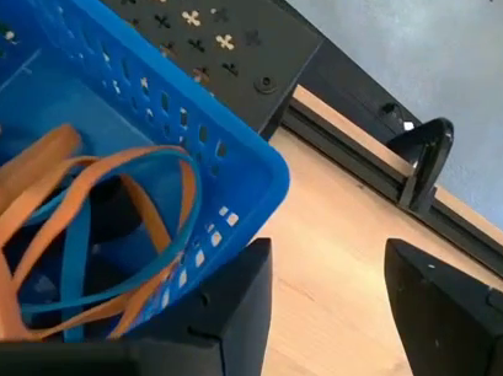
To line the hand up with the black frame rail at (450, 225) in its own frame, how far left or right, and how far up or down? Right by 4.5 in / down by 3.4 in.
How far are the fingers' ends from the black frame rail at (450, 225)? 9.7 in.
